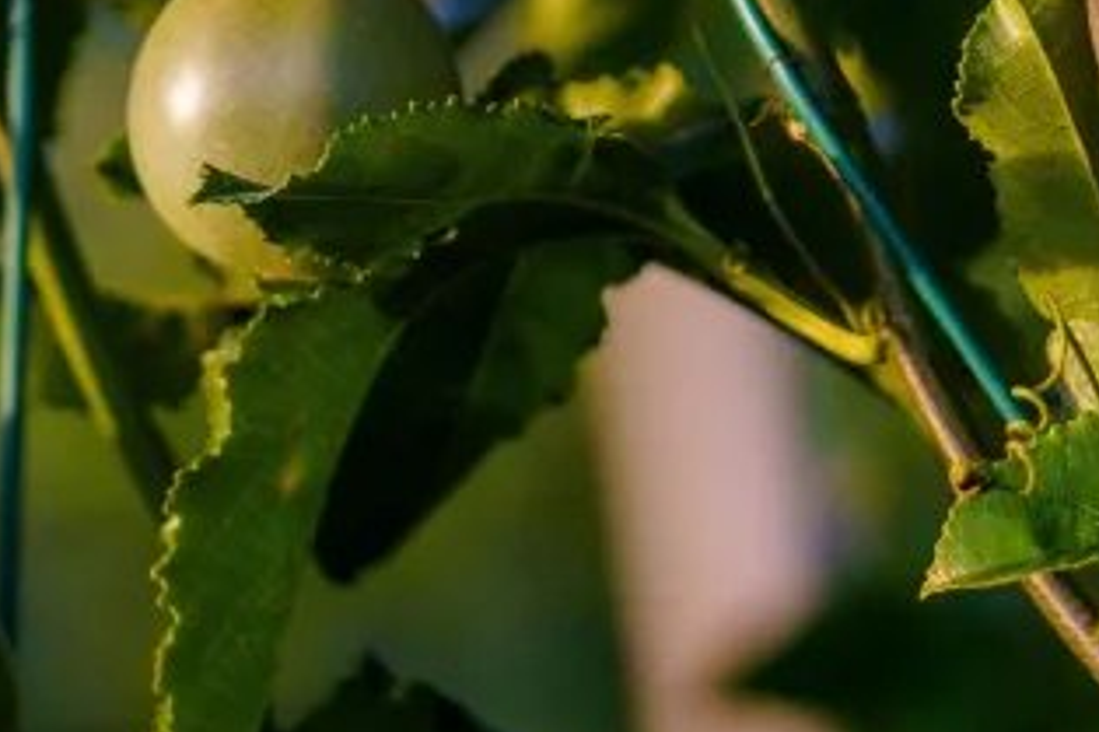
Input: In terms of distance to the camera, which is greater: pixel (x=943, y=194) or the dark green leaf at (x=449, y=183)?
A: the dark green leaf at (x=449, y=183) B: pixel (x=943, y=194)
Output: B
Input: How far is pixel (x=491, y=337) from where the picture was taken?
A: 33 centimeters B: 66 centimeters
Output: B
Input: What depth would a depth sensor at the camera report for pixel (x=946, y=173)?
A: 67 centimeters B: 7 centimeters C: 15 centimeters D: 32 centimeters
Output: A
